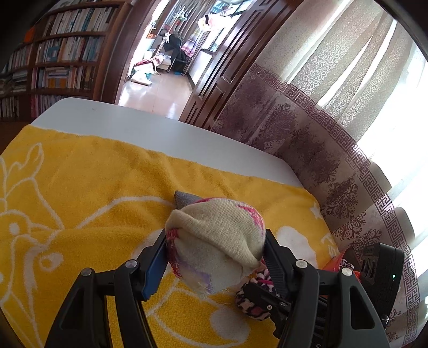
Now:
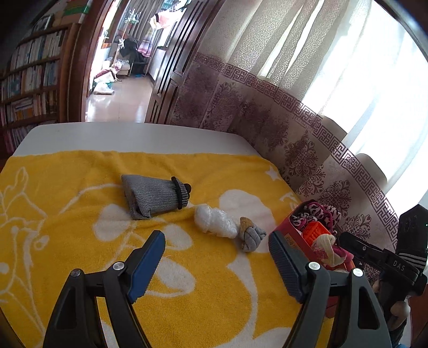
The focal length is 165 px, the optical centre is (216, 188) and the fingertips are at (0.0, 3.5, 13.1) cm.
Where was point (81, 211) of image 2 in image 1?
[115, 232]
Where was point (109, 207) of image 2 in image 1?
[156, 233]
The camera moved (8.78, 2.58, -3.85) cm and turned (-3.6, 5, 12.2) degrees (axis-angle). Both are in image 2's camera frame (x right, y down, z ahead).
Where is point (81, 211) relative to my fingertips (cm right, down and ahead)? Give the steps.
Same point in image 1: (115, 232)
Lens distortion: significant, but it mostly cancels in the depth
Without the rotation = (115, 232) rotated by (3.6, -5, -12.2) degrees = (108, 246)
Shift in y = 246 − 211 = 35 px
Pixels from centre = 246 − 188 = 58 px
Depth = (focal length × move down − pixels from centre × move ahead) / shift = (165 × 2.58 − 58 × (-3.85)) / 35 = (425.7 − (-223.3)) / 35 = 649 / 35 = 18.5 cm
Right of the camera ≈ -20.3 cm
Down from the camera ≈ 3.5 cm
From the fingertips = (right, down, depth) − fingertips = (-20.3, 3.5, 18.5) − (0.0, 3.5, 13.1) = (-20.3, 0.0, 5.4) cm
Between the fingers? no
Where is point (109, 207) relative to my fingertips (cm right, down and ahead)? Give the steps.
Same point in image 1: (156, 233)
Lens distortion: too large to triangulate
Depth ≈ 20.3 cm
Right of the camera ≈ -15.7 cm
Down from the camera ≈ 2.7 cm
From the fingertips = (right, down, depth) − fingertips = (-15.7, 2.7, 20.3) − (0.0, 3.5, 13.1) = (-15.7, -0.8, 7.2) cm
Between the fingers? no
